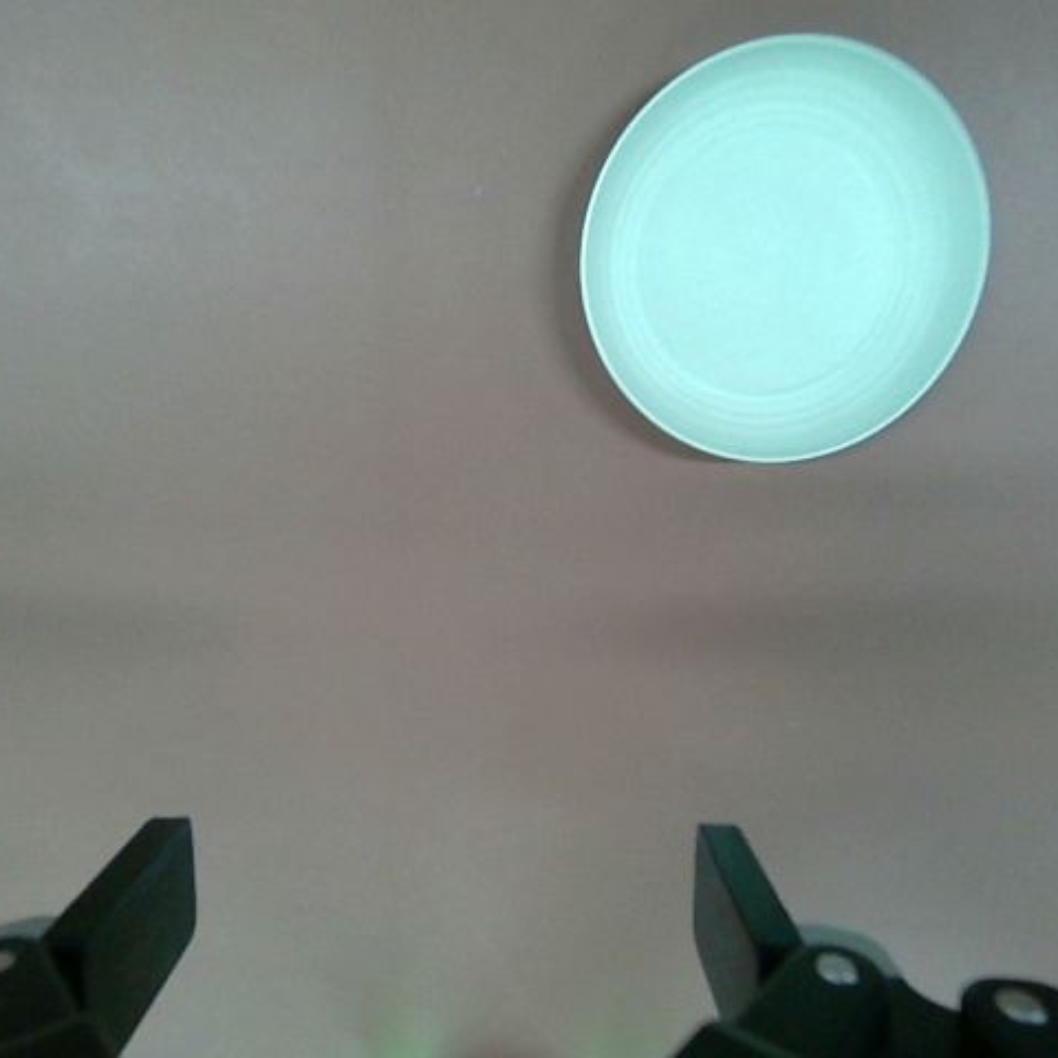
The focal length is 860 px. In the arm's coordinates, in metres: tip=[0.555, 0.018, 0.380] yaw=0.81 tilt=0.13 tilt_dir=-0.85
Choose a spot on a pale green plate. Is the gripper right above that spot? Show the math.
Pale green plate: pixel (787, 245)
Spot straight below the gripper: (491, 484)
Offset right in the picture ≈ 0.170 m
Offset up in the picture ≈ 0.139 m
Picture right, in the arm's axes = (cos(yaw), sin(yaw)) = (cos(0.81), sin(0.81)) = (0.689, 0.724)
Picture up, in the arm's axes = (-sin(yaw), cos(yaw)) = (-0.724, 0.689)
Move = offset right * picture right + offset up * picture up = 0.170 * (0.689, 0.724) + 0.139 * (-0.724, 0.689) = (0.016, 0.219) m
Target = tip + move = (0.555, 0.018) + (0.016, 0.219) = (0.571, 0.237) m
Distance to move = sqrt(0.016^2 + 0.219^2) = 0.220 m
Lined up (within 0.02 m)? 0.220 >= 0.02, so no
